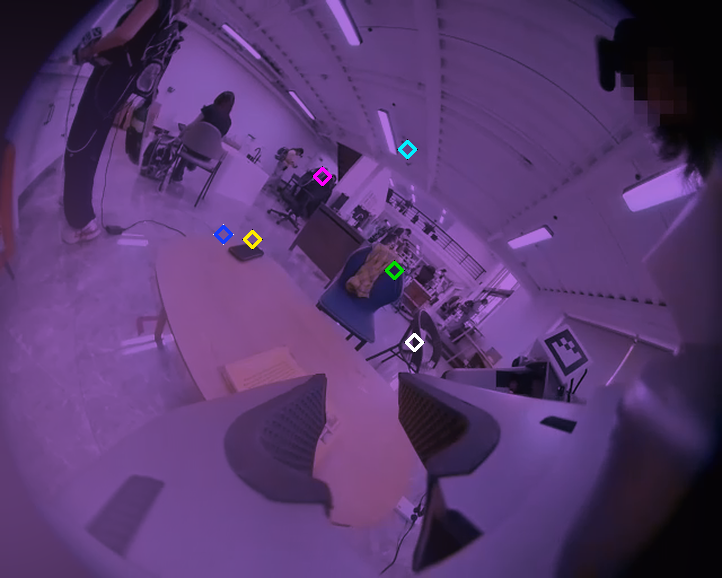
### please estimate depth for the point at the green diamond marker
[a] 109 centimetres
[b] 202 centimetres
[a] 109 centimetres

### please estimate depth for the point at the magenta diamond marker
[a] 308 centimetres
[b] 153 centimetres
[a] 308 centimetres

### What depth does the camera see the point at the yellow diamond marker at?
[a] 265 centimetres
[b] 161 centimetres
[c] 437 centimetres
[b] 161 centimetres

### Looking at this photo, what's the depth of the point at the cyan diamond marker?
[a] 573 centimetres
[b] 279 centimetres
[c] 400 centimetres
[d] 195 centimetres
[b] 279 centimetres

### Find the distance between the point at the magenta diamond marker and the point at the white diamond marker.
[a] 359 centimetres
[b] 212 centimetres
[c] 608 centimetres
[a] 359 centimetres

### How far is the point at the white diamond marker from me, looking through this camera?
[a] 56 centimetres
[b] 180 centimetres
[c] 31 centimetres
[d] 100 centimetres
[d] 100 centimetres

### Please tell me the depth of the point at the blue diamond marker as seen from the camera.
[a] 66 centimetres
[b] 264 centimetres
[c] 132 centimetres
[c] 132 centimetres

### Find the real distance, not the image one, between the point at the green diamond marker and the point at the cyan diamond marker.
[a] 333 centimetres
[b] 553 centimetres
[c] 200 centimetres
[a] 333 centimetres

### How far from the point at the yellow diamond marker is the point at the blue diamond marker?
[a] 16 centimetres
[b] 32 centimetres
[b] 32 centimetres

